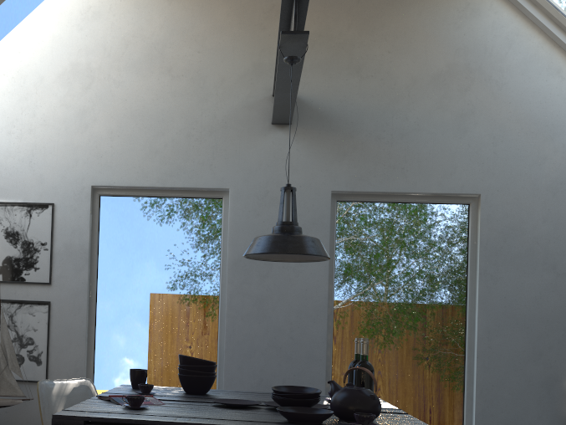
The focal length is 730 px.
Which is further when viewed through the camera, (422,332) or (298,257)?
(422,332)

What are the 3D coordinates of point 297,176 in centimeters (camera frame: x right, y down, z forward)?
(10, -24, 520)

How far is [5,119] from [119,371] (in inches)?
78.3

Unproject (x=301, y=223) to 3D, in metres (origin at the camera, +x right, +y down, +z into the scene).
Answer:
(0.12, 0.08, 5.15)

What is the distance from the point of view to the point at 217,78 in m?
5.28

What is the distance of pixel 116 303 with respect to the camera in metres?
5.10

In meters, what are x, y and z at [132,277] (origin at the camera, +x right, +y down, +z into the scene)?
(-1.07, 0.45, 5.13)

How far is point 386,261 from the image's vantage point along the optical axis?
5208 millimetres

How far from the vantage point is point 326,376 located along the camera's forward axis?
199 inches

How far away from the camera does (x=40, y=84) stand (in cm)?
523

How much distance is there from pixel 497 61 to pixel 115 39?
8.53ft

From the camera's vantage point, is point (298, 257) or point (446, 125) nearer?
point (298, 257)

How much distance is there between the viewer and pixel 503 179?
207 inches

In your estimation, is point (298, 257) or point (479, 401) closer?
point (298, 257)

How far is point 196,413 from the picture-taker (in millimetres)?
2973

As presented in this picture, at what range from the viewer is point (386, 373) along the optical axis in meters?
5.09

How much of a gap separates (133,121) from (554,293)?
306 cm

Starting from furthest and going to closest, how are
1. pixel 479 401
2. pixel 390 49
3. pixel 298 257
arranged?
pixel 390 49, pixel 479 401, pixel 298 257

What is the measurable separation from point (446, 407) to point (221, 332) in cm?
160

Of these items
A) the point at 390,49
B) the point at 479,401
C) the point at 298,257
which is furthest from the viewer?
the point at 390,49

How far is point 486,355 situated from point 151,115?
2794mm

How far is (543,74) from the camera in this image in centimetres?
537

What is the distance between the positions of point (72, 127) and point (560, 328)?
357cm
